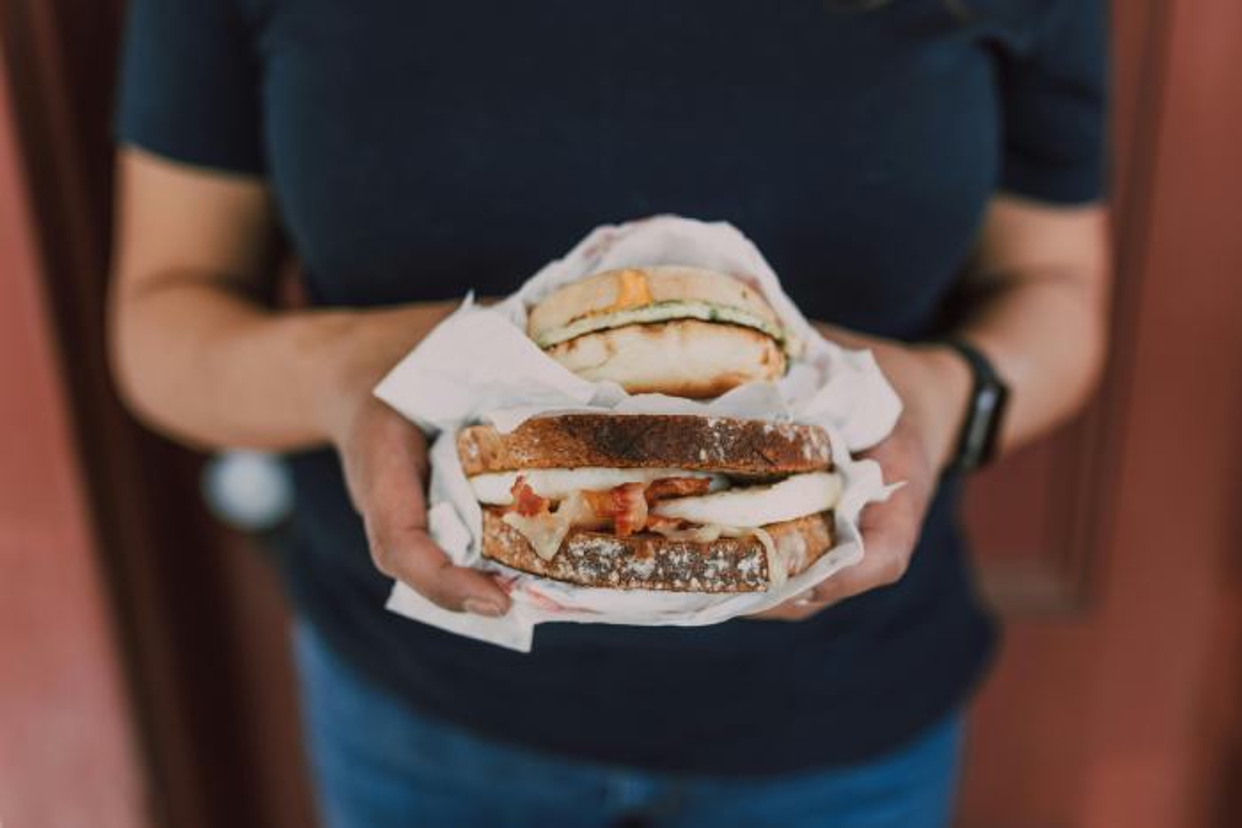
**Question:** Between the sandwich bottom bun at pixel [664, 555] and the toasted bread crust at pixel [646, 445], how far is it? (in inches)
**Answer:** 1.6 inches

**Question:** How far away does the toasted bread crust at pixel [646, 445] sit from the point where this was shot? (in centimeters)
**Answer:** 57.1 centimeters

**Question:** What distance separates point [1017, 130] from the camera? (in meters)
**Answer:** 0.763 meters

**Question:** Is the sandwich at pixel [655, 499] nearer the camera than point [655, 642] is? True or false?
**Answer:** True

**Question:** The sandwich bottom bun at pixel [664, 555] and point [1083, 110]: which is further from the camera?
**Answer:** Point [1083, 110]

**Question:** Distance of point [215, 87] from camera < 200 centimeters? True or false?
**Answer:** True

